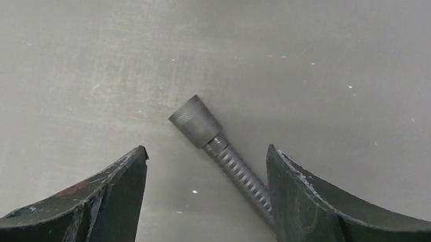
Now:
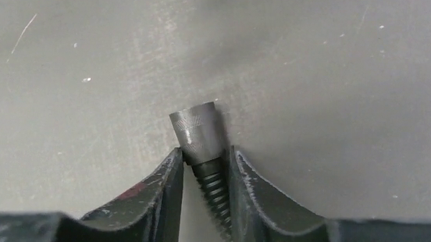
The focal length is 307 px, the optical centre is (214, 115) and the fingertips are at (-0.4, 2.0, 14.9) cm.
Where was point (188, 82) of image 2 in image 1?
[158, 37]
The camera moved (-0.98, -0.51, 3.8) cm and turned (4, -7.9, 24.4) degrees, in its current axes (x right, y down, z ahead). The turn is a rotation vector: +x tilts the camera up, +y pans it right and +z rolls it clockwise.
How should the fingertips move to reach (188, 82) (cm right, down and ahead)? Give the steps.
In image 1: (158, 37)
Lens distortion: small
With the camera's turn undone = (158, 37) rotated by (-4, 7.9, -24.4) degrees = (178, 80)
Disparity in x = 178 - 188 = -10 px
Pixels from centre = 178 - 214 = -36 px
Depth = (focal length * move right - pixels from centre * move ahead) / disparity = (307 * (-0.98) - (-36) * 3.8) / (-10) = (-300.86 - (-136.8)) / (-10) = -164.06 / (-10) = 16.4 cm
Right of the camera = (x - centre x) * depth / focal length = (188 - 214) * 16.4 / 307 = -1.4 cm
Down from the camera = (y - centre y) * depth / focal length = (82 - 115) * 16.4 / 307 = -1.8 cm
From the fingertips = (right, down, depth) - fingertips = (-1.4, -1.8, 16.4) - (-0.4, 2.0, 14.9) = (-1.0, -3.8, 1.5) cm
Between the fingers? no
